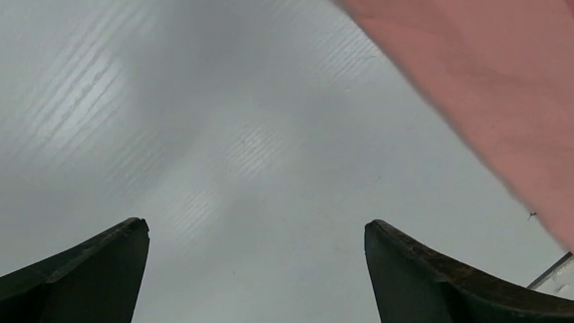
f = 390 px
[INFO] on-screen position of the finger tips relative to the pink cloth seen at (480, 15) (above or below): below
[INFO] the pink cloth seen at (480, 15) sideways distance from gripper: 14 cm to the right
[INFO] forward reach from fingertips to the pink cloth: 16 cm
